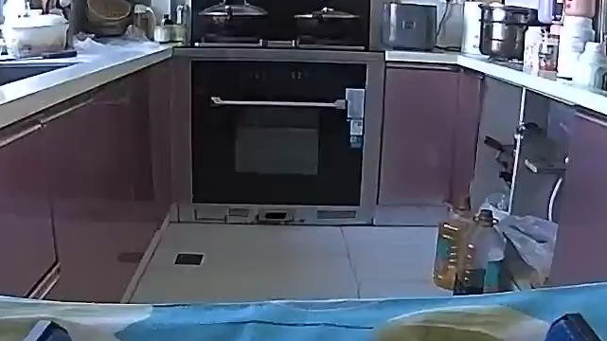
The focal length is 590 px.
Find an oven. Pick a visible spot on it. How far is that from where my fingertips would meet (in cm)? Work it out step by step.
Where the fingertips would meet: pixel (306, 311), depth ≈ 13.1 cm
Oven: pixel (278, 134), depth ≈ 253.5 cm
Forward = object depth - fingertip depth = 253.5 - 13.1 = 240.4 cm
Right of the fingertips ≈ -12.6 cm
Down from the fingertips ≈ -14.2 cm
Straight-line distance = √(forward² + right² + down²) = √(240.4² + (-12.6)² + (-14.2)²) = 241.1 cm
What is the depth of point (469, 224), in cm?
195.2
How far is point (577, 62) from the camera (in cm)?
163.9
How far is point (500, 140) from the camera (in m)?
2.09
